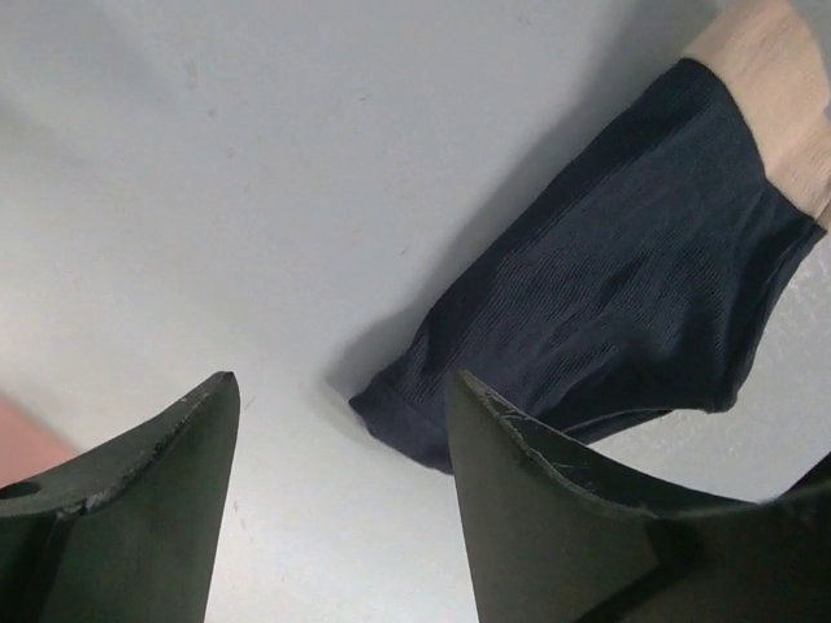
Prompt: Would shoving the navy cloth at 603,314 rightward bring it closer to the middle of the picture?
Response: No

Prompt: Which border of the image, left or right, is farther from the navy cloth at 603,314?
Response: Left

